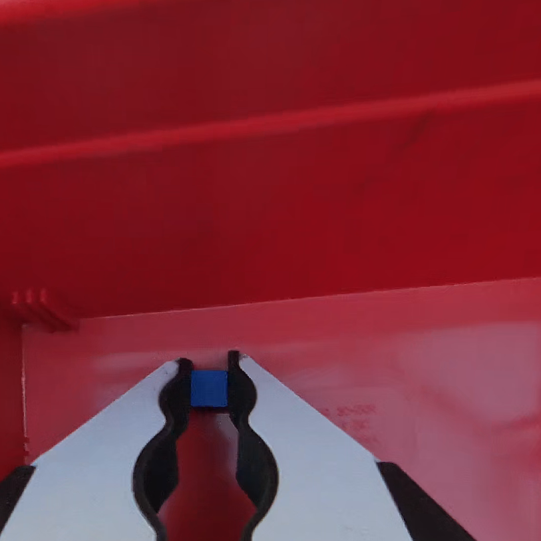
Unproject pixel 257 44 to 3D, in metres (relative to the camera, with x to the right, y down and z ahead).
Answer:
(-0.003, -0.026, 0.077)

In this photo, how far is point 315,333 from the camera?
6.18 inches

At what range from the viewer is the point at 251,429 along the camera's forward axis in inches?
3.94

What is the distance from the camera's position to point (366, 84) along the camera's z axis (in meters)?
0.09

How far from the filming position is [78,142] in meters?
0.09

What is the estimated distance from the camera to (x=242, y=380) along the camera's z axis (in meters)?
0.12

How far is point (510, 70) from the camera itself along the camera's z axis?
0.09 meters

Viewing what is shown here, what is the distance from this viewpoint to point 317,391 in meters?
0.15

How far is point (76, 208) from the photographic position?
0.10 meters

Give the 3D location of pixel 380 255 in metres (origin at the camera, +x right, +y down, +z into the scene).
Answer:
(0.025, -0.001, 0.138)

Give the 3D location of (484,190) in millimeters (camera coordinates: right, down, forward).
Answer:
(40, -12, 115)

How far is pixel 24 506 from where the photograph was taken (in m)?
0.08
